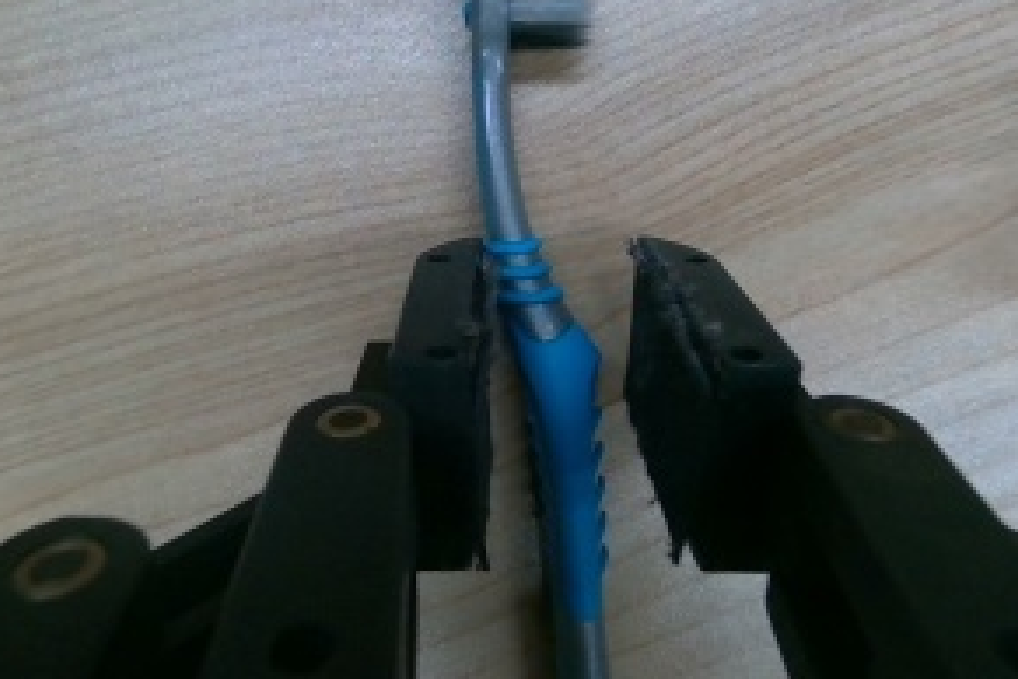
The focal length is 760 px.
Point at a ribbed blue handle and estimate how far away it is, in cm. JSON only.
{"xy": [561, 362], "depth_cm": 8.6}
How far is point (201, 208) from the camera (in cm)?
11.2
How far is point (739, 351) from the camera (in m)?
0.072
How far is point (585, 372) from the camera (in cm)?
8.6
